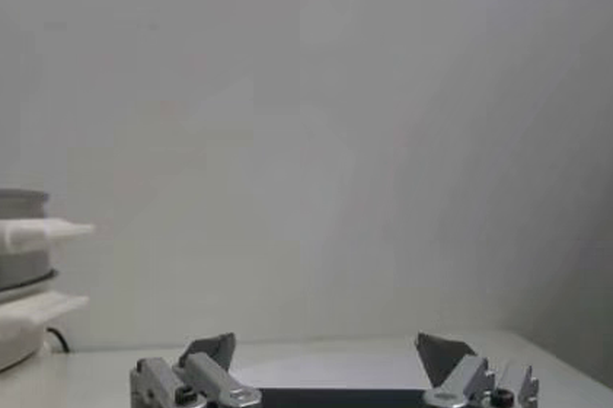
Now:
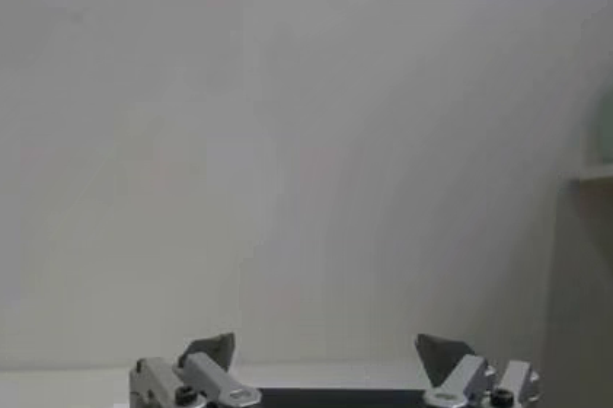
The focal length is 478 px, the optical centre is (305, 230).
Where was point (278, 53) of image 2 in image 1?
[339, 38]
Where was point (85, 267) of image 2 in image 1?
[174, 254]
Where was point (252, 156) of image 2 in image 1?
[320, 141]
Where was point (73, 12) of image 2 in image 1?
[148, 20]
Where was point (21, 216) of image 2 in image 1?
[116, 211]
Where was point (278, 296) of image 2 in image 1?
[352, 273]
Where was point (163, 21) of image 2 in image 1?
[229, 19]
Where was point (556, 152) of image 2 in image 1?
out of view
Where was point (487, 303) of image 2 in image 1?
[562, 272]
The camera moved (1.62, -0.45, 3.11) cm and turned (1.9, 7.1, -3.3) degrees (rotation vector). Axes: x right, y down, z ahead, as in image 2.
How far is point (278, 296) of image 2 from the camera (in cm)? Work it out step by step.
Match in image 1: (352, 273)
Lens distortion: small
Without the rotation = (352, 273) rotated by (-1.9, -7.1, 3.3) degrees = (290, 290)
Disparity in x = 290 - 278 = 12 px
Pixels from centre = 290 - 305 = -15 px
Depth = (focal length * move right - pixels from centre * move ahead) / disparity = (478 * 1.62 - (-15) * 3.11) / 12 = (774.36 - (-46.65)) / 12 = 821.01 / 12 = 68.4 cm
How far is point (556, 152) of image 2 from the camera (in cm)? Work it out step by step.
Match in image 1: out of view, so can't triangulate
Depth ~ 75.8 cm
